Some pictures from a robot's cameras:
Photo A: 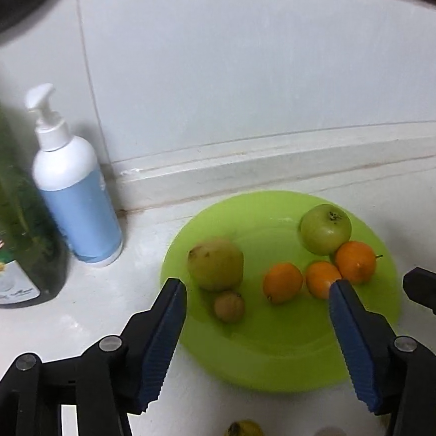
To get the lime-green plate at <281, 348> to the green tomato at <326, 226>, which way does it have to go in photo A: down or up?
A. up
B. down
A
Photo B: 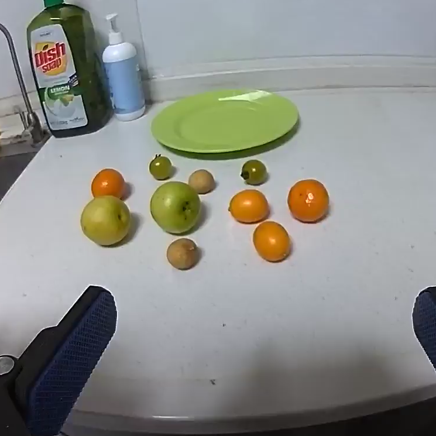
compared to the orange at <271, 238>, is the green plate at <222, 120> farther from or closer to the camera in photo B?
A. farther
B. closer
A
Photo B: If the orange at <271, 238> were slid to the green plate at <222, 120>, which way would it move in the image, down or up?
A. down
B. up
B
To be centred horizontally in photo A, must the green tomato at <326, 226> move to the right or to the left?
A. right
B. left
B
